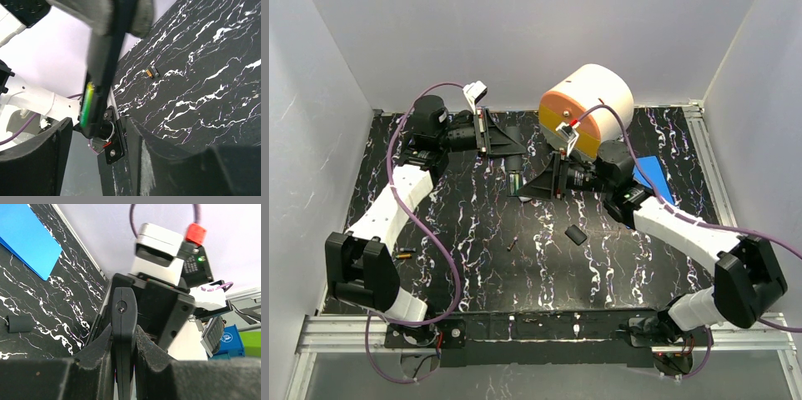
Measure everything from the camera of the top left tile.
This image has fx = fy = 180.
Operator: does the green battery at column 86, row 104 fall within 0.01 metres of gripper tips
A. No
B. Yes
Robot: A
